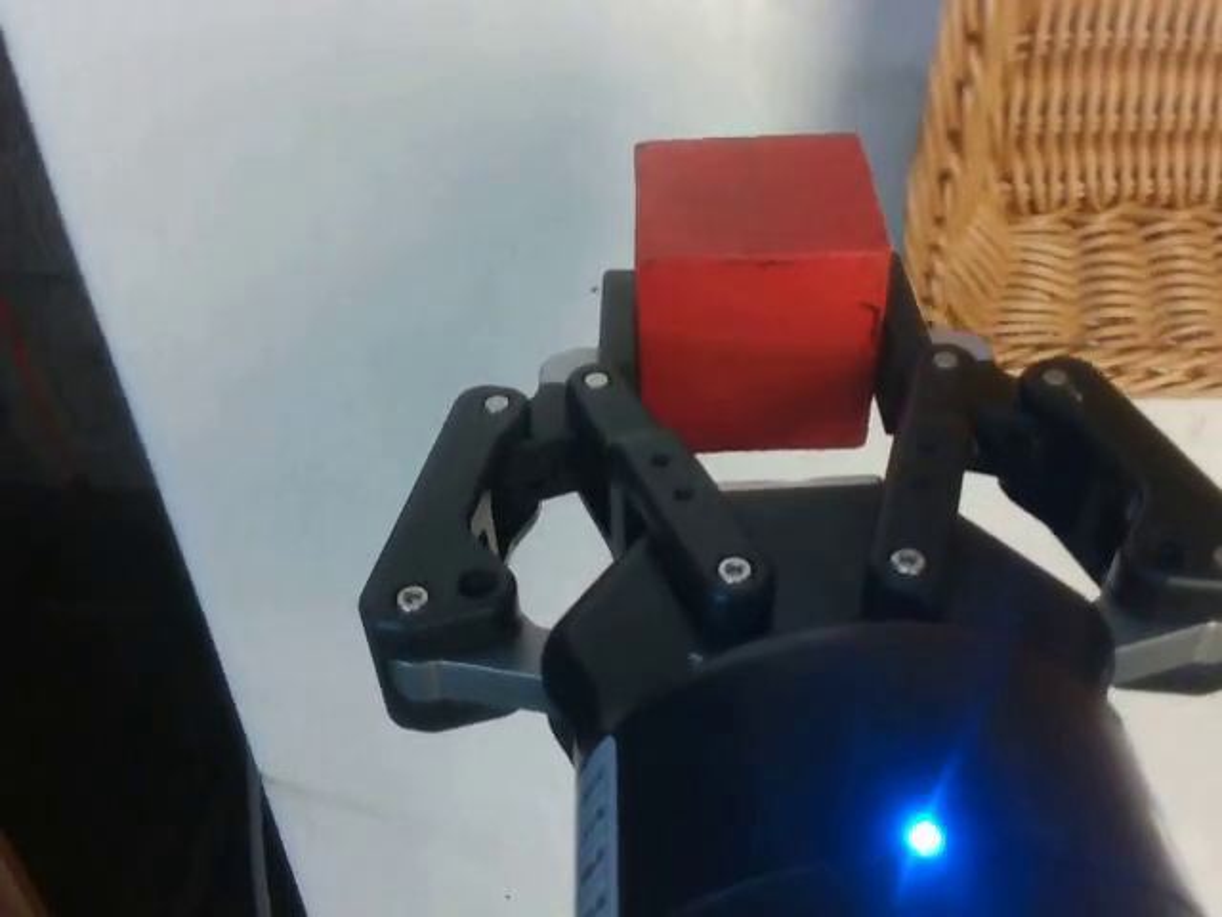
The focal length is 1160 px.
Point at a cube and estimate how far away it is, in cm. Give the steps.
Pixel: (760, 289)
Edge pixels: (634, 293), (888, 293)
Size in pixels = 888 − 634 = 254 px
Actual size ≈ 4.1 cm
Depth = focal length × actual size / size in pixels = 1160 × 4.1 / 254 = 18.7 cm
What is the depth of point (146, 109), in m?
0.38
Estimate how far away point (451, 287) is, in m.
0.41
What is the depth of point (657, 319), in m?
0.19
